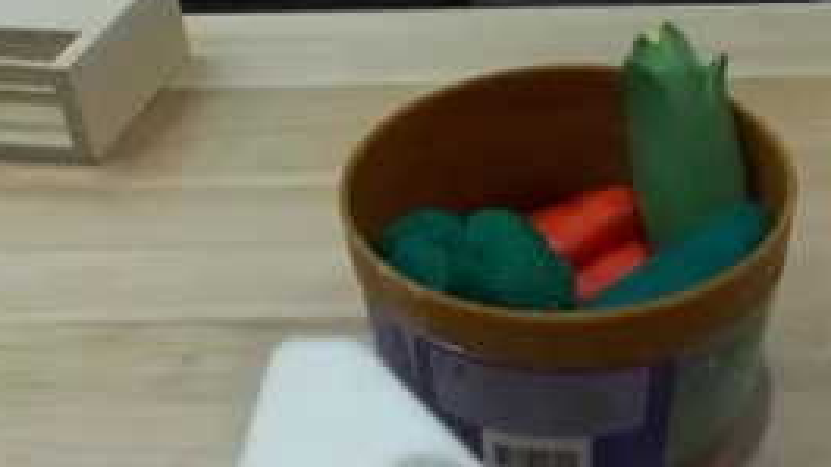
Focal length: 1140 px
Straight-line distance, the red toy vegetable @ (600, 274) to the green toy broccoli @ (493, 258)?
Approx. 0.050 m.
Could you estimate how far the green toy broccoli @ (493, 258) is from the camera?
Approx. 0.344 m.
